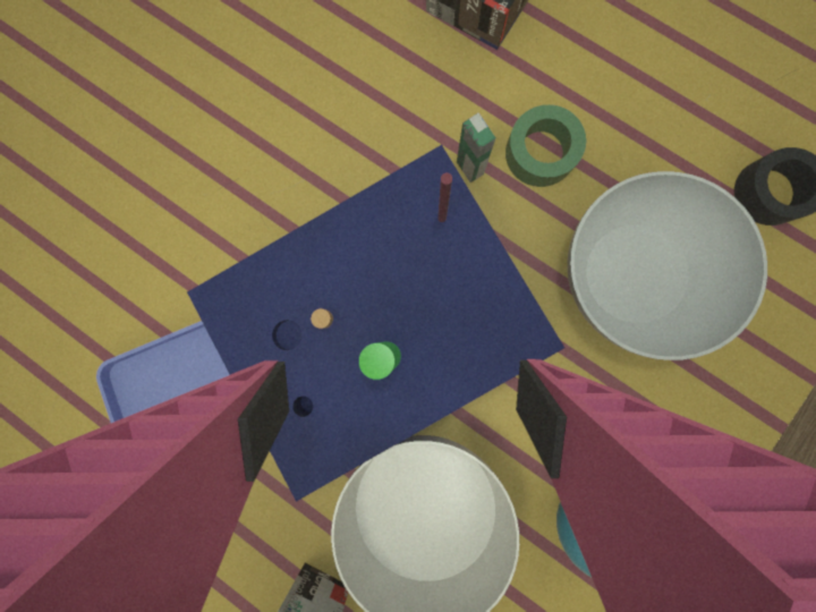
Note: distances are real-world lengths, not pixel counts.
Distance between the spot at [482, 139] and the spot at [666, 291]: 170mm
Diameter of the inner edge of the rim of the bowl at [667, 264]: 114mm
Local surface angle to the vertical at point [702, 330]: 30 deg
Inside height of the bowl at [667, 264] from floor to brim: 38mm
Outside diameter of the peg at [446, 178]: 5mm
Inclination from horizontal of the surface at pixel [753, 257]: 81 deg
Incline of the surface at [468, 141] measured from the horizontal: 89 deg
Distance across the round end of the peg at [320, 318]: 10mm
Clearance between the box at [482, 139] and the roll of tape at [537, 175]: 19mm
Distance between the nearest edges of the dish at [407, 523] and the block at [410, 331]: 5mm
